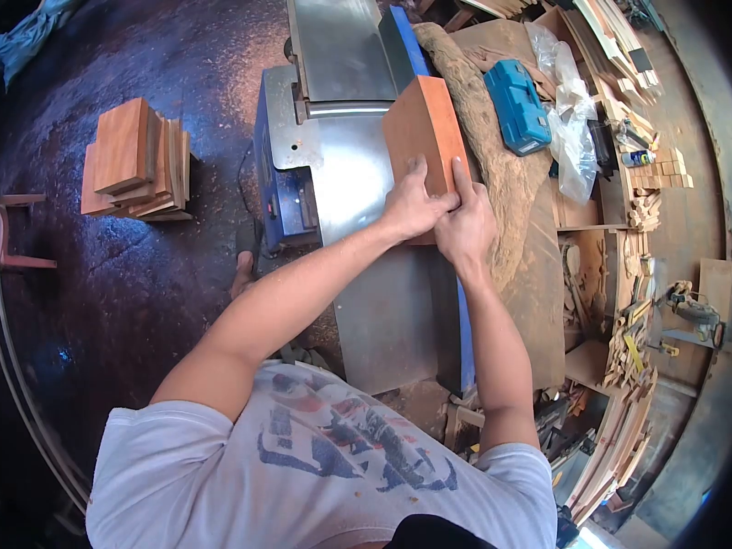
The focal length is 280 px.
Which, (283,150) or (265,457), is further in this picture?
(283,150)

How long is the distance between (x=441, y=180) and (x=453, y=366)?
370 millimetres

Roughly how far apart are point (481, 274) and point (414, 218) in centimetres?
11.6

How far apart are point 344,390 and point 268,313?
162 mm

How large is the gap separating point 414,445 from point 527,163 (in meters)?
1.408

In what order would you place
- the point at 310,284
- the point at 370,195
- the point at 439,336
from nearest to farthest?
the point at 310,284
the point at 370,195
the point at 439,336

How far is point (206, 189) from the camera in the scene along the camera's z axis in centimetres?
108.9

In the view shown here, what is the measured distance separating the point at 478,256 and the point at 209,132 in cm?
132.4

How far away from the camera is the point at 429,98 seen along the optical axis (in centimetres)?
36.2

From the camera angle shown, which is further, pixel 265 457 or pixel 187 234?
pixel 187 234

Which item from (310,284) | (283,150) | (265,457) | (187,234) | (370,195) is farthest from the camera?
(187,234)

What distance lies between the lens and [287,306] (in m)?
0.294

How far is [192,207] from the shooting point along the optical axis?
110.2cm

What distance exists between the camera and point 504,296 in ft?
4.886

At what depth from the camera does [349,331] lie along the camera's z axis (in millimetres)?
541

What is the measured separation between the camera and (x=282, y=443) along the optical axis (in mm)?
196

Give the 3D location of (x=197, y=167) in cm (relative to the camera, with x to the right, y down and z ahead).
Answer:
(-78.3, -50.6, 108.1)

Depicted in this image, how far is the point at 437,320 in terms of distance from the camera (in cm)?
59.3

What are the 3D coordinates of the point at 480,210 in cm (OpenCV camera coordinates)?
(15.2, -8.2, 34.4)

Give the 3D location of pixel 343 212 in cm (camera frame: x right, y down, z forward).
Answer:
(-4.1, -11.7, 51.9)

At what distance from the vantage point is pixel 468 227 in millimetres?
346

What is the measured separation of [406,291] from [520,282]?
1150 mm
